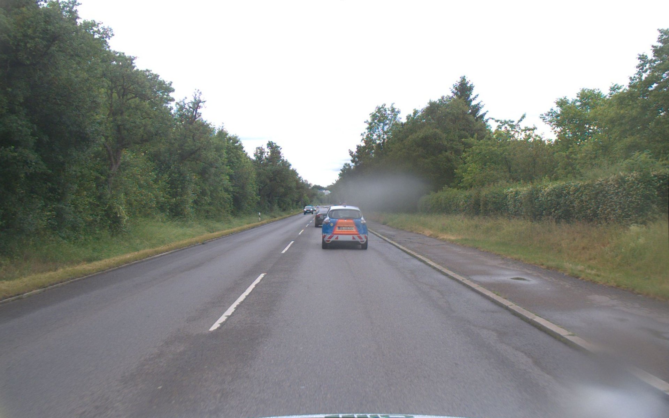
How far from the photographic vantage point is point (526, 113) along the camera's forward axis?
37.6 m

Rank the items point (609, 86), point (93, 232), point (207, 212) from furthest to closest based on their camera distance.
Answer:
point (207, 212) > point (609, 86) > point (93, 232)

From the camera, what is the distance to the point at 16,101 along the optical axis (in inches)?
604

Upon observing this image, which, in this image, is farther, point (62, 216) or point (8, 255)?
point (62, 216)

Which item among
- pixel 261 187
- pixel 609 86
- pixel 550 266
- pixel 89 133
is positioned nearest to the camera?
pixel 550 266

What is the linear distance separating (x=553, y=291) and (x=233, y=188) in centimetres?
5107

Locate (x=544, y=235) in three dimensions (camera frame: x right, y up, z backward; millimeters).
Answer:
(7466, -1032, -20532)

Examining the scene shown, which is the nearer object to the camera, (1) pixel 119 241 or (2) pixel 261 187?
(1) pixel 119 241

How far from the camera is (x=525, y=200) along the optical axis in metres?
24.5

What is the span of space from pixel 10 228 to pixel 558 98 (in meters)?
32.7

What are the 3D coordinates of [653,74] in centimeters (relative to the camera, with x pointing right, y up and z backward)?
(1256, 501, -2252)

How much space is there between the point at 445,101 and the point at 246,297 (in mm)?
49340

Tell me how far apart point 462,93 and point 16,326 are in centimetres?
6108

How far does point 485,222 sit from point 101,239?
58.6 ft

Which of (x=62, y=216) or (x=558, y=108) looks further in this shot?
(x=558, y=108)

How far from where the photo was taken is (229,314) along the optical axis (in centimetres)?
810

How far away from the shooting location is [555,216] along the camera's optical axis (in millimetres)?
21369

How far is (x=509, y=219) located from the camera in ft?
84.6

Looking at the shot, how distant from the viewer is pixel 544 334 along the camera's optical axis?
686 centimetres

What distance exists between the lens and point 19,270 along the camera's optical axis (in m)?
14.2

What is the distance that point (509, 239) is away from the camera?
22163 millimetres

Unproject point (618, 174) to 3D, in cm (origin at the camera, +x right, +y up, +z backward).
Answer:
(870, 93, -1756)

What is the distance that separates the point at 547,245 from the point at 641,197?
327cm
